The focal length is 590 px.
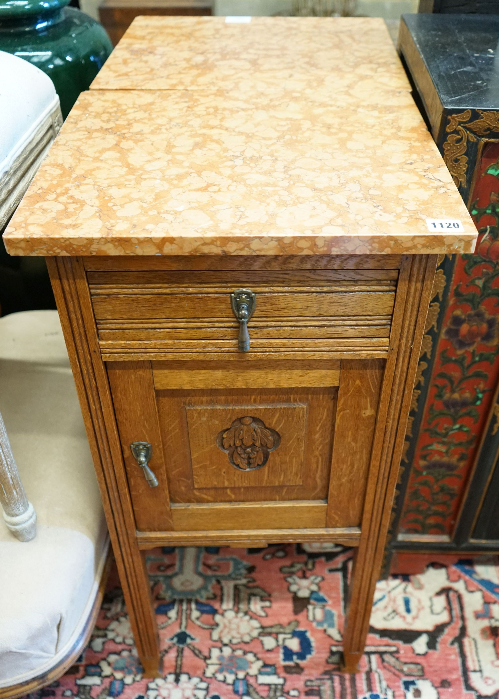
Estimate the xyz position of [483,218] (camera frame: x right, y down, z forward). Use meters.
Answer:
(0.32, -0.18, 0.80)

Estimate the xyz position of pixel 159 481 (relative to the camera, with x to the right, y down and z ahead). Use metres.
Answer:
(-0.13, 0.19, 0.83)

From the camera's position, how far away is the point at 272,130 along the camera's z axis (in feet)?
2.55

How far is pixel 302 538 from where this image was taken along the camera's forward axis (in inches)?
35.7

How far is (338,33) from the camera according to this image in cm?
107

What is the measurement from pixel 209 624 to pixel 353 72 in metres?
1.06

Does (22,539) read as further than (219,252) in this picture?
Yes

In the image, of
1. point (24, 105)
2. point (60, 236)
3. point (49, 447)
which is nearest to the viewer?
point (60, 236)

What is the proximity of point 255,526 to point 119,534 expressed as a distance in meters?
0.21

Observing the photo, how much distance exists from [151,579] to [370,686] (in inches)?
19.3

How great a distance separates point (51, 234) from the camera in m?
0.59

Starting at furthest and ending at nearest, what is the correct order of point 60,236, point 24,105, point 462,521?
point 462,521, point 24,105, point 60,236

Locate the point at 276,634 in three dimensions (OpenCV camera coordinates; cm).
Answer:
(5, 57, 118)

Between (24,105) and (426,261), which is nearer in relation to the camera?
(426,261)

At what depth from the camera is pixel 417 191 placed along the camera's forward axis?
0.66 m

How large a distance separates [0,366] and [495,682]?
3.61ft

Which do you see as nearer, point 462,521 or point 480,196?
point 480,196

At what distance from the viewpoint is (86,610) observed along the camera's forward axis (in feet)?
2.94

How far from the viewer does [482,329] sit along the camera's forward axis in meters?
0.90

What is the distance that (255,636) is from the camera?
118cm

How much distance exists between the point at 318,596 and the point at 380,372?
0.71 m

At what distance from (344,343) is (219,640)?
0.77m

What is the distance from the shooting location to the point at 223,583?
128 centimetres
